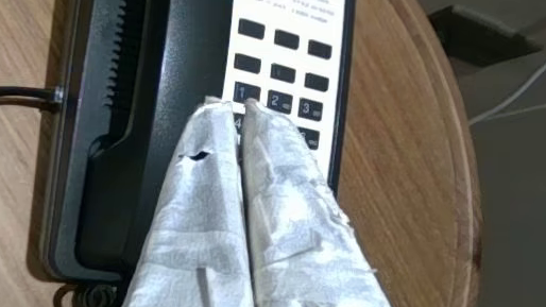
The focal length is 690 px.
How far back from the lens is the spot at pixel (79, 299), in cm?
Maybe 31.6cm.
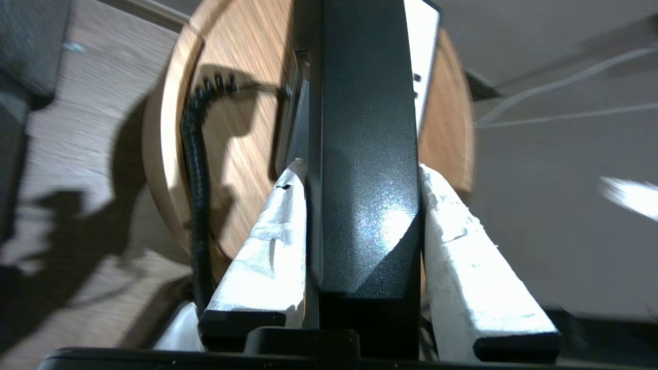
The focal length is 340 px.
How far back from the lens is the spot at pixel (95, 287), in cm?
Maybe 75.0cm.
